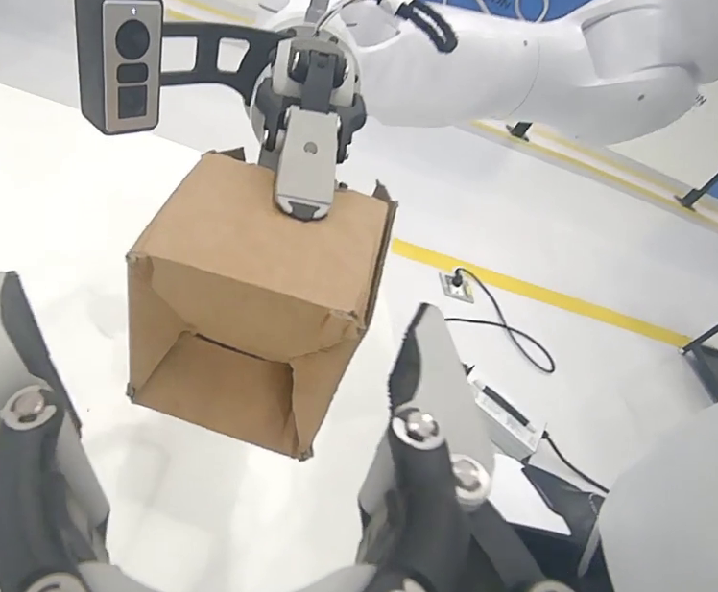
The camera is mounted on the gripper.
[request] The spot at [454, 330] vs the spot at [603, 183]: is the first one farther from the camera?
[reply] no
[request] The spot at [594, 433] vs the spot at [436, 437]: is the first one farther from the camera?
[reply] yes
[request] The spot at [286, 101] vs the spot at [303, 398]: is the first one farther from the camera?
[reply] yes
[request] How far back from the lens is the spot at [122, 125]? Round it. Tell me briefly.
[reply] 22 cm from the camera.
